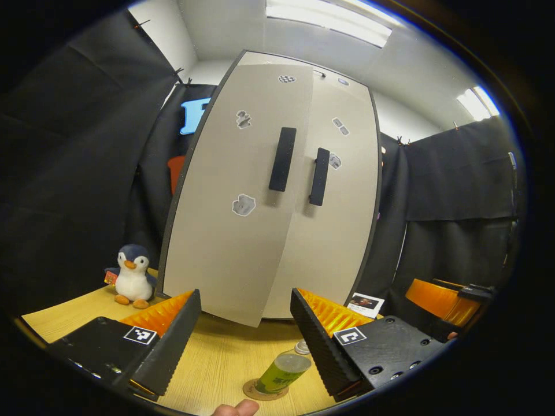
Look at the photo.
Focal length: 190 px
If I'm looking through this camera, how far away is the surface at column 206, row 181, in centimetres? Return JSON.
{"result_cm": 25.2}

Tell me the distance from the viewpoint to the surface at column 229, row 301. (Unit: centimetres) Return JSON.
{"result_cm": 21.9}

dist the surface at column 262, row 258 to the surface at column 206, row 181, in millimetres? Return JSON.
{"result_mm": 144}

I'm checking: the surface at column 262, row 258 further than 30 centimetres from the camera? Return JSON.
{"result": false}

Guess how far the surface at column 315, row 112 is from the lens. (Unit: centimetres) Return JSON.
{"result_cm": 27.7}

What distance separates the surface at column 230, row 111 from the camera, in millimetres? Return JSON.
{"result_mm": 265}

